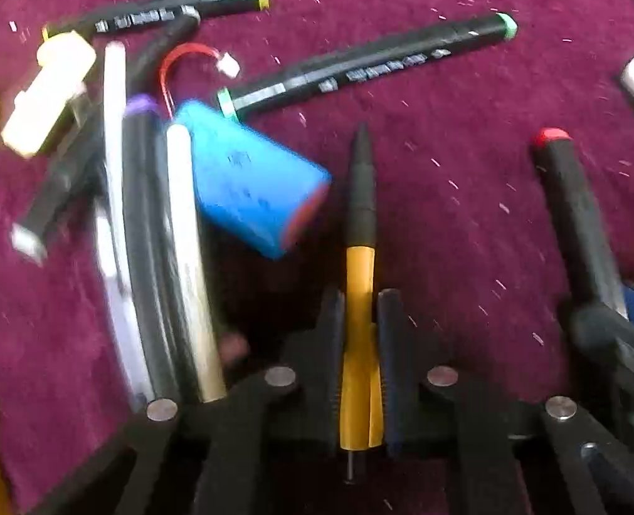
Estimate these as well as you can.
Question: Which is farther away in this picture, the surface at x=202, y=113 or the surface at x=507, y=423?
Answer: the surface at x=202, y=113

Question: distance from camera to the surface at x=392, y=76?
Answer: 6.1in

Question: What's the front-to-back distance from the surface at x=337, y=505 to the surface at x=482, y=59, relative to the camera?
Answer: 1.7in

